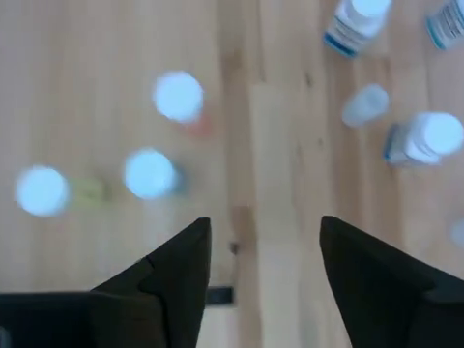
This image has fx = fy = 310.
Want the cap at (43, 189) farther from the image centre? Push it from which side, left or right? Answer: Right.
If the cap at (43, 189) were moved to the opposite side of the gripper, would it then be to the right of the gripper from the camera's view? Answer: Yes.
